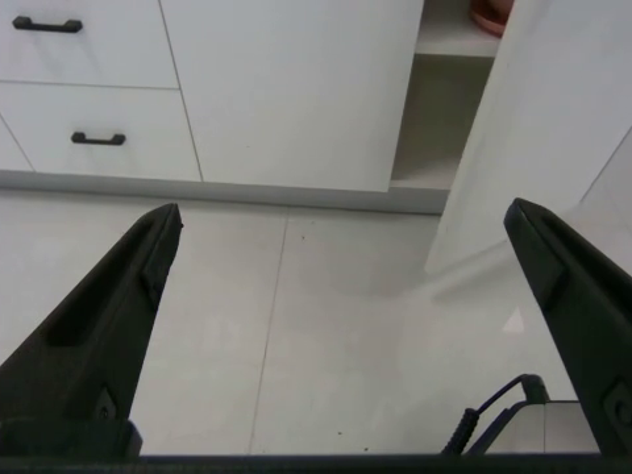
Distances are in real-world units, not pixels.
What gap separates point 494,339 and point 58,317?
0.80 meters

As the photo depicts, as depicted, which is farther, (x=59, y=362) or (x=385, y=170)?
(x=385, y=170)

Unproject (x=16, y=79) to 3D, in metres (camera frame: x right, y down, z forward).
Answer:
(-0.515, -0.271, 0.741)

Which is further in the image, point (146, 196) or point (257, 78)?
point (146, 196)

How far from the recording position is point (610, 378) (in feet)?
0.27

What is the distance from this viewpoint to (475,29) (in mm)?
701

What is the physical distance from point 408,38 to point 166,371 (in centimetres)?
66.3

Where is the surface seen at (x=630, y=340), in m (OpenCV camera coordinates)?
(0.058, 0.019, 0.078)

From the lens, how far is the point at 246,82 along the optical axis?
2.339 feet

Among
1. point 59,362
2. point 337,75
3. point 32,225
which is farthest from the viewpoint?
point 32,225

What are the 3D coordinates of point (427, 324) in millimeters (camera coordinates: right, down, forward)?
(207, 163, 791)

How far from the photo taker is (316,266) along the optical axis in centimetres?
87.5

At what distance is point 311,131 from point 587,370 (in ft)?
2.37

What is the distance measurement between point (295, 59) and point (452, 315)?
0.53 m

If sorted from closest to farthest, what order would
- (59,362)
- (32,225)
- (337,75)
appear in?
1. (59,362)
2. (337,75)
3. (32,225)

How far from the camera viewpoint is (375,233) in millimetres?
934

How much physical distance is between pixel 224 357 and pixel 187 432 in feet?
0.43

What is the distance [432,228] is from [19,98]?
0.84 metres

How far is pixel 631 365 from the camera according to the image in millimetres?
77

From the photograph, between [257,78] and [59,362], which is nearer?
[59,362]

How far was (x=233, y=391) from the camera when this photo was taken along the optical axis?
2.323ft

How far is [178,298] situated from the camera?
0.82 metres

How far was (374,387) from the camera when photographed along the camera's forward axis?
0.71m
